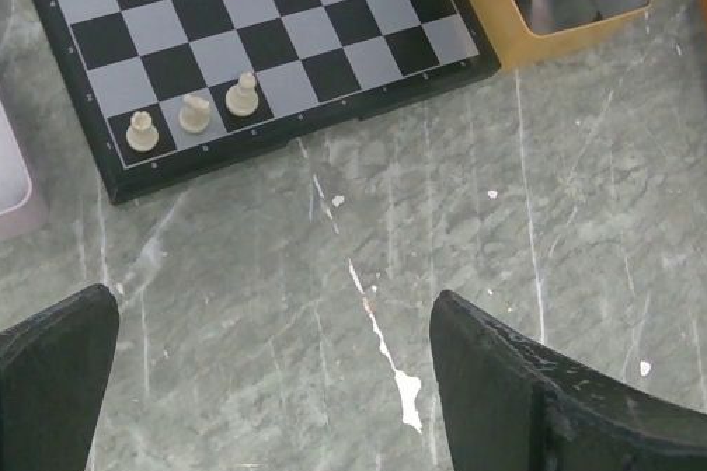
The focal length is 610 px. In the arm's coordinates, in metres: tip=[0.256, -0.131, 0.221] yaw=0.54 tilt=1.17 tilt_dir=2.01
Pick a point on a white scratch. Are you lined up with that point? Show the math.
White scratch: at (407, 383)
Spot straight below the gripper: (198, 353)
Error right in the picture ≈ 0.130 m
Error up in the picture ≈ -0.014 m
Picture right, in the arm's axes = (cos(yaw), sin(yaw)) = (cos(0.54), sin(0.54)) = (0.858, 0.514)
Picture up, in the arm's axes = (-sin(yaw), cos(yaw)) = (-0.514, 0.858)
Move = error right × picture right + error up × picture up = 0.130 × (0.858, 0.514) + (-0.014) × (-0.514, 0.858) = (0.119, 0.055) m
Goal = tip + move = (0.256, -0.131) + (0.119, 0.055) = (0.375, -0.076) m
Length of the move = √(0.119² + 0.055²) = 0.131 m
Lined up (within 0.02 m)? 0.131 ≥ 0.02, so no
